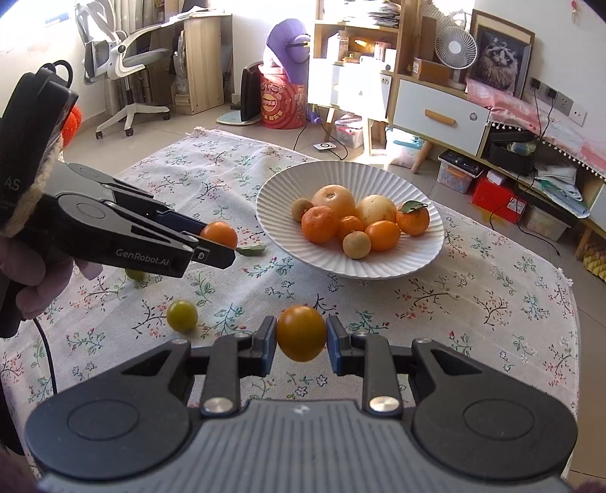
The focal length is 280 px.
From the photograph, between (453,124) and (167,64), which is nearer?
(453,124)

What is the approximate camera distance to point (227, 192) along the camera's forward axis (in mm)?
376

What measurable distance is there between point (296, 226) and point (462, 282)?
200 millimetres

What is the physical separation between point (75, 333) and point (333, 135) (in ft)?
4.212

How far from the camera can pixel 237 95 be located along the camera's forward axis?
64.42 inches

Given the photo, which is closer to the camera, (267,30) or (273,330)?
(273,330)

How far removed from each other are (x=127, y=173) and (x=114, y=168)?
0.963m

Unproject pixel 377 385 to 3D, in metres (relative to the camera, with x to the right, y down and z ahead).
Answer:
(0.020, 0.033, 0.066)

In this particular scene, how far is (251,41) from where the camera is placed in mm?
1343

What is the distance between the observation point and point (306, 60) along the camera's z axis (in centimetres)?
106.5

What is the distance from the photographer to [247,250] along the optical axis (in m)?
0.306

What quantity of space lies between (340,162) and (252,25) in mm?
1591

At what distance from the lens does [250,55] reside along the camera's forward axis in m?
1.418

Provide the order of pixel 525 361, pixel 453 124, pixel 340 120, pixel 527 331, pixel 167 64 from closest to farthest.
pixel 525 361, pixel 527 331, pixel 453 124, pixel 340 120, pixel 167 64

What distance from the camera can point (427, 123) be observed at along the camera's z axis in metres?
0.909

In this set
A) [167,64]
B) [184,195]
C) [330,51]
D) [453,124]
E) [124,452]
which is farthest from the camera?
[167,64]

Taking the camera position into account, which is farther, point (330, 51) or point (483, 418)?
point (330, 51)

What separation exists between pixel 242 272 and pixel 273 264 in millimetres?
34

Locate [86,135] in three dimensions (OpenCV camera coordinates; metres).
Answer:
(-1.641, -0.930, 1.539)

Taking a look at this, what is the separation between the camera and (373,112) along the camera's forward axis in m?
1.020

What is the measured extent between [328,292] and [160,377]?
21.5 cm

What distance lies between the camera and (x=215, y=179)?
1.309 feet

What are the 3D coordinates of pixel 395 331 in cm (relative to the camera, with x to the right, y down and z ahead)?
(8.6, 6.7, 24.1)
